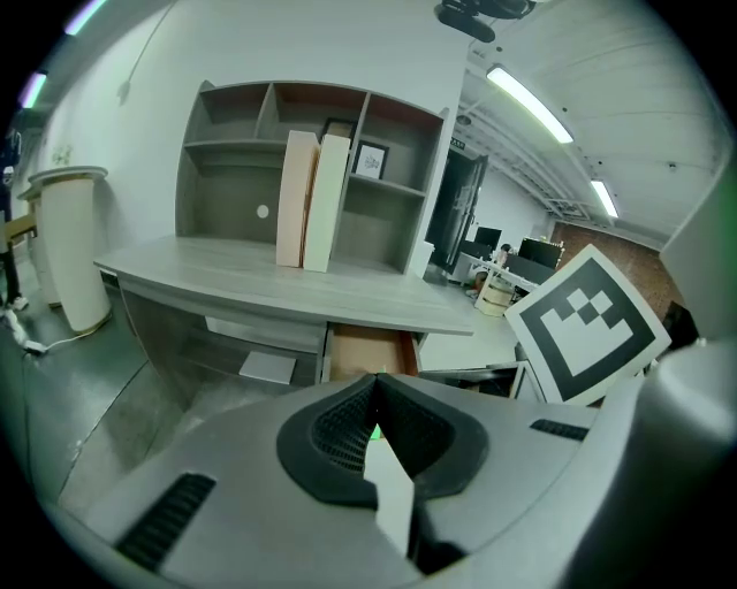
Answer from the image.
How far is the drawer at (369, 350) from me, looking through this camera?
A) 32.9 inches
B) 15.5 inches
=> B
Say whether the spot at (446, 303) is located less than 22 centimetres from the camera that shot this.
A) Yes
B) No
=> B
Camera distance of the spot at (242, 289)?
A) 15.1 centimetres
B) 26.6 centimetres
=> B
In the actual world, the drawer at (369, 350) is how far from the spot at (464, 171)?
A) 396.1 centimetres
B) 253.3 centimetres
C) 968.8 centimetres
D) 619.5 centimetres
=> A
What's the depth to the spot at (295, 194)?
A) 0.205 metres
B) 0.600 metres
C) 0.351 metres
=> C
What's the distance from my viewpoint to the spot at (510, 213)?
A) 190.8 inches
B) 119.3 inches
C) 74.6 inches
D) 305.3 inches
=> B
